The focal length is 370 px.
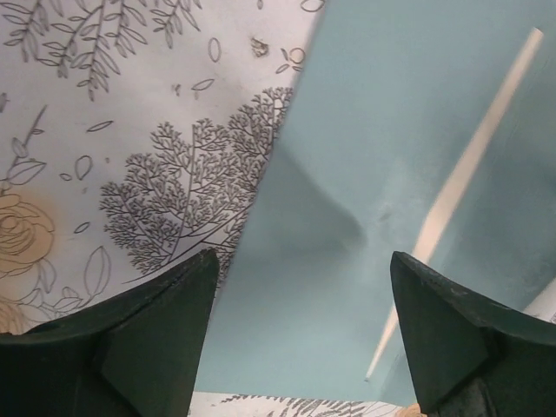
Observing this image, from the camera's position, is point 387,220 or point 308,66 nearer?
point 308,66

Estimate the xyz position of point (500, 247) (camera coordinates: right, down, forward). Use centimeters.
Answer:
(12.3, 2.1, 19.7)

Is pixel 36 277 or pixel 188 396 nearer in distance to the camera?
pixel 188 396

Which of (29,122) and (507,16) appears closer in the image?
(29,122)

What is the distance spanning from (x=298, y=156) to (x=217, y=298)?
69mm

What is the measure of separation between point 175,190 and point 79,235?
37mm

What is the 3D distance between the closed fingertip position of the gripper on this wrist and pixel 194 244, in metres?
0.043

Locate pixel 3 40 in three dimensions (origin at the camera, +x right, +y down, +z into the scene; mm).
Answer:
(-80, -49, 115)

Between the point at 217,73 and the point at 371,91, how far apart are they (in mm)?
61

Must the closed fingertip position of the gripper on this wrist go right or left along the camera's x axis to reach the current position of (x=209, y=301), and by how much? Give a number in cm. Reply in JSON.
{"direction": "left", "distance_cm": 3.4}

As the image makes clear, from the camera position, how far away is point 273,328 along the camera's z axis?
17.4 centimetres

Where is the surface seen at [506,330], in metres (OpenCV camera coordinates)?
(0.043, 0.023, 0.066)

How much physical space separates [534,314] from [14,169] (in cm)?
28.1

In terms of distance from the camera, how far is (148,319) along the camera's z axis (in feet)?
0.292

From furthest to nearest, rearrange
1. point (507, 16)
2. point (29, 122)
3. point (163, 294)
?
point (507, 16), point (29, 122), point (163, 294)

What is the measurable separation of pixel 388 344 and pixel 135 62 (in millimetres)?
178

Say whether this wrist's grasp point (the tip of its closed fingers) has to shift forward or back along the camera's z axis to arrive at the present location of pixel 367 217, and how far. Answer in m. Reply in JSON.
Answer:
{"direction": "forward", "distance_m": 0.019}

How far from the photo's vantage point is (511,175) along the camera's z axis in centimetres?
18.3

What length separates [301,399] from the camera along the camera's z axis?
0.638 ft

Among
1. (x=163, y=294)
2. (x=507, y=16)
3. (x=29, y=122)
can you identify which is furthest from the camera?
(x=507, y=16)

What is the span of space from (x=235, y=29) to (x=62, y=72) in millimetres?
56

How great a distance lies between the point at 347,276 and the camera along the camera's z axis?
0.176m

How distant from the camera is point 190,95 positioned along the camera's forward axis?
132 mm

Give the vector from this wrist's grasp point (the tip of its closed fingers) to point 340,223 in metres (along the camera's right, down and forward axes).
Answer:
(0.019, -0.014, 0.016)

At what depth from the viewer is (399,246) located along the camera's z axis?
0.178 metres

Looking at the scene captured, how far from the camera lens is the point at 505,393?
0.199 feet

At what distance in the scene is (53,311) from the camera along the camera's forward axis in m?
0.145
